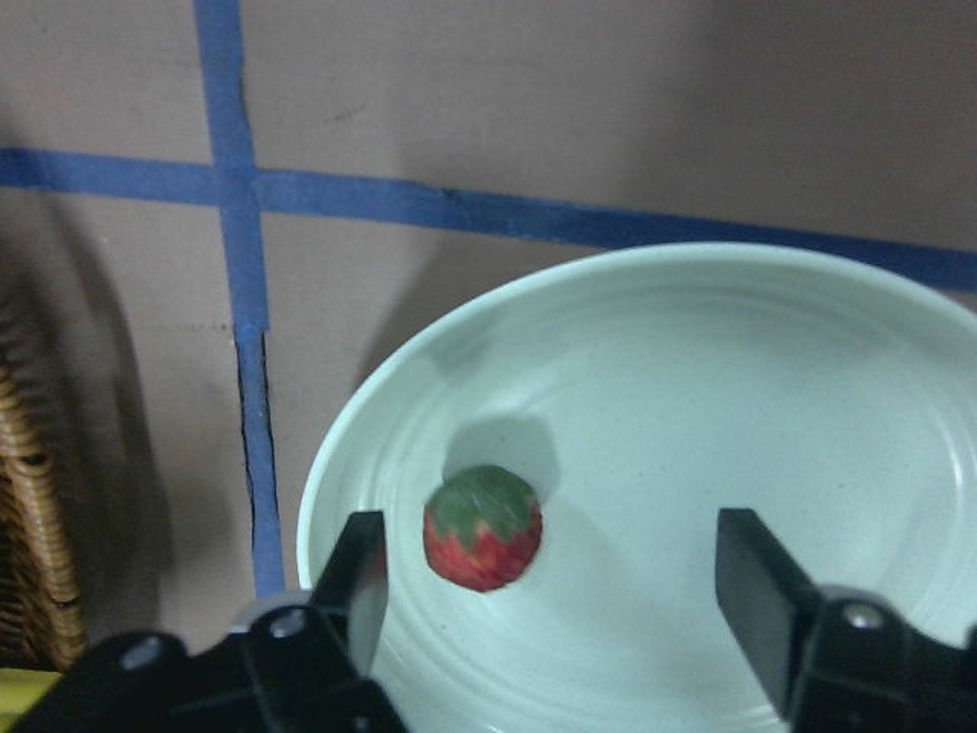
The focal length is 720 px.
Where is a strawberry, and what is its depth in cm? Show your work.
Location: (483, 519)
Endpoints: (454, 582), (509, 471)
Apparent span = √((509 − 454)² + (582 − 471)²) = 124 px
True span ≈ 3.0 cm
Depth = focal length × true span / apparent span = 720 × 3.0 / 124 = 17.4 cm
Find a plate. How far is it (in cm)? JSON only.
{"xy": [660, 385], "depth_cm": 17.4}
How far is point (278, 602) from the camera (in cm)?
23.2
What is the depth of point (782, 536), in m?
0.196
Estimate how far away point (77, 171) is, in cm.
16.8
